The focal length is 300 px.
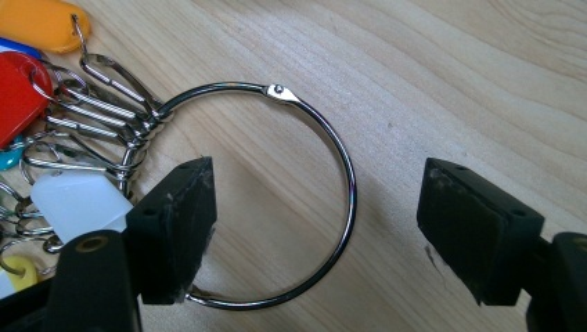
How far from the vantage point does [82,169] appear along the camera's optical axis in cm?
10.9

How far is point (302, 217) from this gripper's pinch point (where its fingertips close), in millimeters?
13

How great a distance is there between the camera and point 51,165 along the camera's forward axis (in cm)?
10.9

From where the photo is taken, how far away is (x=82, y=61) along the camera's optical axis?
0.111m

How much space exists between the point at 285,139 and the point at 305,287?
57mm

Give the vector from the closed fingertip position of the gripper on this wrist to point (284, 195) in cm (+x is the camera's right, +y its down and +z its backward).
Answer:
(-1.2, 0.3, -0.5)

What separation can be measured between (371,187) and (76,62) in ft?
0.415

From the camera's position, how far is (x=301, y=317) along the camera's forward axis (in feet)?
0.371

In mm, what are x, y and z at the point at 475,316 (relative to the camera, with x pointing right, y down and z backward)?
(72, 59, -117)

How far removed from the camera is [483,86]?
0.126 metres

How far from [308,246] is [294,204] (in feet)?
0.057

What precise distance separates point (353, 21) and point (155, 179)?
103 millimetres

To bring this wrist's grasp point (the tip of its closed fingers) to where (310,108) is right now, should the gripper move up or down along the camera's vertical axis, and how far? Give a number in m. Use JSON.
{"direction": "up", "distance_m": 0.031}

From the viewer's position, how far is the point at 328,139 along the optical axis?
0.395ft

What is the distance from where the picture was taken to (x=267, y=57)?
12.2 centimetres

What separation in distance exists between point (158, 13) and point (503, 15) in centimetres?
14.7

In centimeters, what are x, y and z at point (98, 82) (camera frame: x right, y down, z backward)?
(-7.6, -3.3, -11.7)

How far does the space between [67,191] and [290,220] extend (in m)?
0.079

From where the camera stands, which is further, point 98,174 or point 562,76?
point 562,76

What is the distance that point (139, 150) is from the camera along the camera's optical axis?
0.113 metres

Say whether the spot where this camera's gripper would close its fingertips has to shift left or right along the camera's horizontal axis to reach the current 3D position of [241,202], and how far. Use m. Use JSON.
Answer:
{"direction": "left", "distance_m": 0.029}

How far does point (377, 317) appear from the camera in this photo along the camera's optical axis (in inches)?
4.52

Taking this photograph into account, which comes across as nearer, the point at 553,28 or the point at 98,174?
the point at 98,174

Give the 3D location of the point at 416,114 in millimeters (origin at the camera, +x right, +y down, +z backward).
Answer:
(51, -22, -124)
